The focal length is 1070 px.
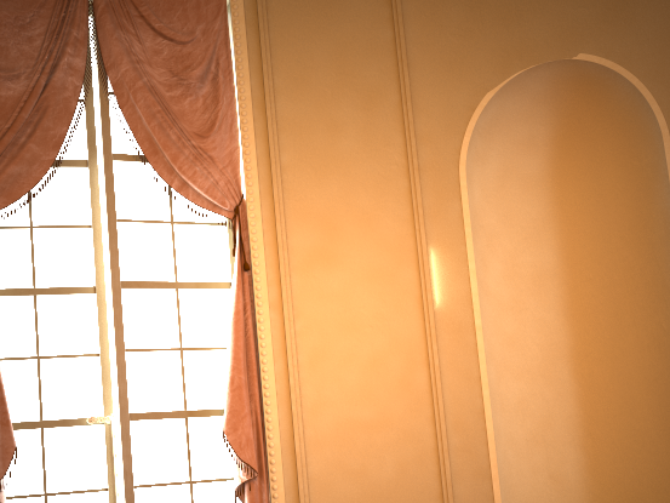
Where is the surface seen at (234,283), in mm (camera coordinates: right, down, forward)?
(-468, 148, 4999)

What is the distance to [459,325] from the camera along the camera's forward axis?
498 cm

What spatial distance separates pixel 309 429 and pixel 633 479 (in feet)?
5.14

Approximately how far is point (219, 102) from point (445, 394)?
175 cm

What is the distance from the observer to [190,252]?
523cm

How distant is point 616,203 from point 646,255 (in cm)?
32

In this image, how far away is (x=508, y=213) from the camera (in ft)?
17.6

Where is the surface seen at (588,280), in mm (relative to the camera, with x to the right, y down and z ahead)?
(1247, 146, 5319)

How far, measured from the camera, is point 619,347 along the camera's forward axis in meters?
5.20

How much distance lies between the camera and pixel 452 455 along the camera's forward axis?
486 centimetres

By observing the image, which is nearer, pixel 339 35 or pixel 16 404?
pixel 16 404

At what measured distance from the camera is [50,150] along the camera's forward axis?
497 cm

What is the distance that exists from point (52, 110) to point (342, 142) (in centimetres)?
136

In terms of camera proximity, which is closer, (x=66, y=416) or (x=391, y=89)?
(x=66, y=416)

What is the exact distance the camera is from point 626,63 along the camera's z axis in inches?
196

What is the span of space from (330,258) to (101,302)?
1102 mm

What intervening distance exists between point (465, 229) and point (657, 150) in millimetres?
949

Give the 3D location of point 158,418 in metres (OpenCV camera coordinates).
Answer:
(-0.82, 0.78, 4.94)

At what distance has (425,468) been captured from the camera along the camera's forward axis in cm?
486

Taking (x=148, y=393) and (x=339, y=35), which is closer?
(x=148, y=393)

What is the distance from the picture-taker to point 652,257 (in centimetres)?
510
